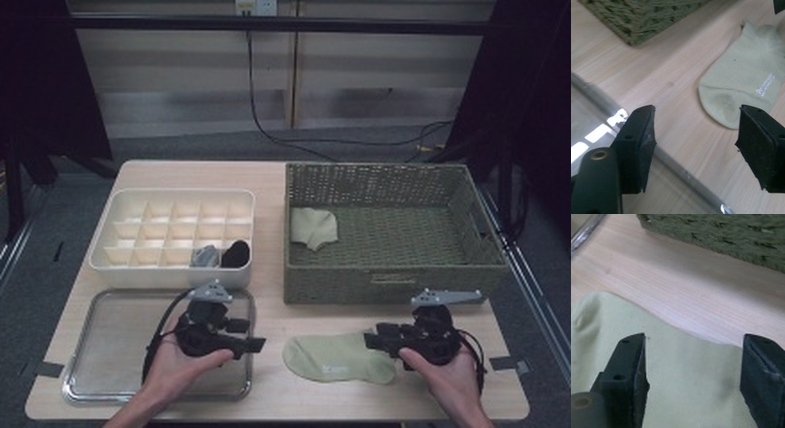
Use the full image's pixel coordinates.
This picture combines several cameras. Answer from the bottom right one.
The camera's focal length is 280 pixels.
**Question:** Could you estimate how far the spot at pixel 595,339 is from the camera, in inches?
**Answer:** Roughly 7.9 in

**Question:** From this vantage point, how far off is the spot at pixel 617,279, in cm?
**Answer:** Roughly 22.4 cm

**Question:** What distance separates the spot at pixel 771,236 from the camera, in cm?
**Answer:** Roughly 15.0 cm

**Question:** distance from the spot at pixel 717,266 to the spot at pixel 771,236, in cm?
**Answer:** Roughly 4.7 cm

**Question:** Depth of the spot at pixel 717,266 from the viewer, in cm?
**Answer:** Roughly 19.1 cm

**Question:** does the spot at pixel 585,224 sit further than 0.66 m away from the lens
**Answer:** No

